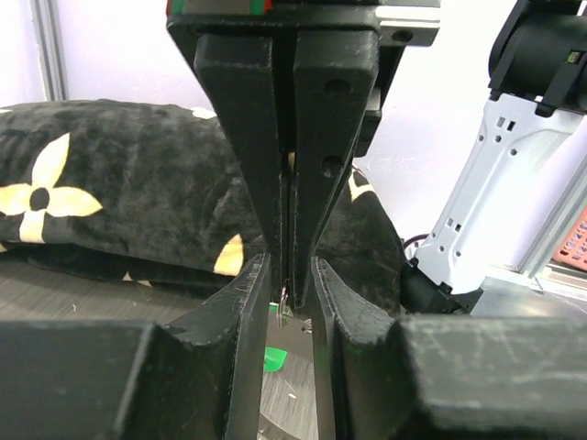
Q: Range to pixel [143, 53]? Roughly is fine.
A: about 27 in
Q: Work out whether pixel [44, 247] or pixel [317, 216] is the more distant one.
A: pixel [44, 247]
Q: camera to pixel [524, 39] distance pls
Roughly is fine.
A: about 11 in
